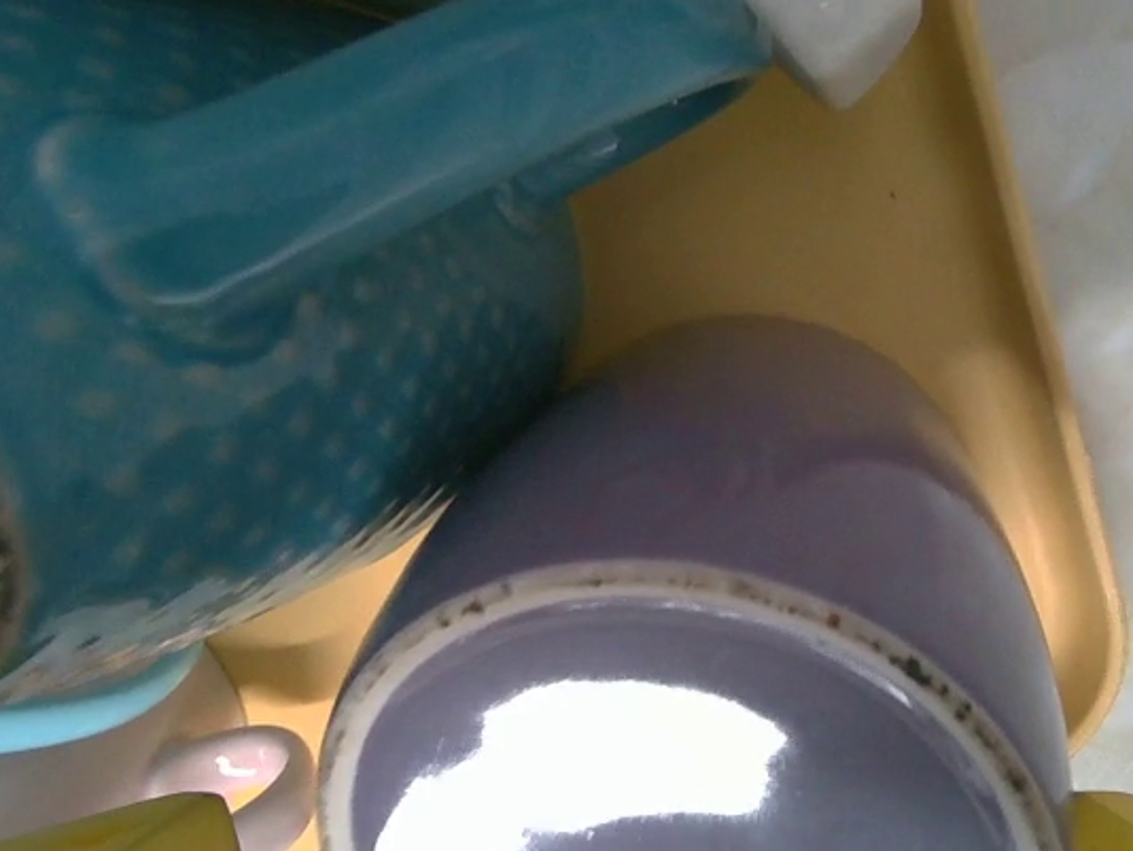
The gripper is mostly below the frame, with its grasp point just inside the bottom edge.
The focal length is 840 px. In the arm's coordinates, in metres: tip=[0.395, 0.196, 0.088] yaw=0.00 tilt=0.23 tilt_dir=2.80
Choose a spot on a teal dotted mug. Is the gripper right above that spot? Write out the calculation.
Teal dotted mug: at (236, 321)
Spot straight below the gripper: (646, 833)
Error right in the picture ≈ -0.033 m
Error up in the picture ≈ 0.057 m
Picture right, in the arm's axes = (cos(yaw), sin(yaw)) = (cos(0.00), sin(0.00)) = (1.000, 0.000)
Picture up, in the arm's axes = (-sin(yaw), cos(yaw)) = (0.000, 1.000)
Move = error right · picture right + error up · picture up = -0.033 · (1.000, 0.000) + 0.057 · (0.000, 1.000) = (-0.033, 0.057) m
Target = tip + move = (0.395, 0.196) + (-0.033, 0.057) = (0.362, 0.253) m
Distance to move = √((-0.033)² + 0.057²) = 0.066 m
Lined up (within 0.02 m)? 0.066 ≥ 0.02, so no
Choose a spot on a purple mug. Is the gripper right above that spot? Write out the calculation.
Purple mug: at (705, 701)
Spot straight below the gripper: (646, 833)
Error right in the picture ≈ 0.007 m
Error up in the picture ≈ 0.025 m
Picture right, in the arm's axes = (cos(yaw), sin(yaw)) = (cos(0.00), sin(0.00)) = (1.000, 0.000)
Picture up, in the arm's axes = (-sin(yaw), cos(yaw)) = (0.000, 1.000)
Move = error right · picture right + error up · picture up = 0.007 · (1.000, 0.000) + 0.025 · (0.000, 1.000) = (0.007, 0.025) m
Target = tip + move = (0.395, 0.196) + (0.007, 0.025) = (0.402, 0.221) m
Distance to move = √(0.007² + 0.025²) = 0.026 m
Lined up (within 0.02 m)? 0.026 ≥ 0.02, so no
